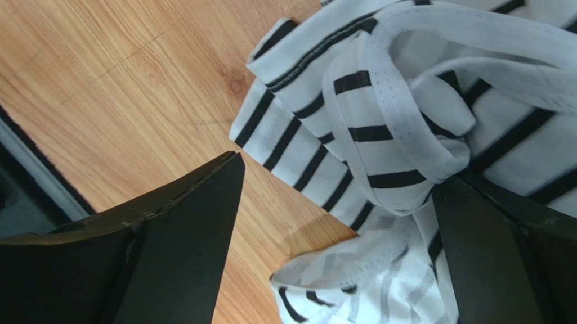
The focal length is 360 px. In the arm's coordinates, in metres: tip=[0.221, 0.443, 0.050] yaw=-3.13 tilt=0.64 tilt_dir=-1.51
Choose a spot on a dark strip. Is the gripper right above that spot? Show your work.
Dark strip: at (10, 172)
Going straight down, the gripper lands at: (338, 137)
Offset right in the image ≈ -0.183 m
Offset up in the image ≈ -0.022 m
Image right, in the arm's axes = (cos(yaw), sin(yaw)) = (cos(-3.13), sin(-3.13)) = (-1.000, -0.012)
Image up, in the arm's axes = (-sin(yaw), cos(yaw)) = (0.012, -1.000)
Move = offset right · image right + offset up · image up = -0.183 · (-1.000, -0.012) + (-0.022) · (0.012, -1.000) = (0.183, 0.024) m
Goal = tip + move = (0.221, 0.443) + (0.183, 0.024) = (0.404, 0.467) m
Distance to move = √(0.183² + 0.024²) = 0.185 m
Lined up (within 0.02 m)? 0.185 ≥ 0.02, so no
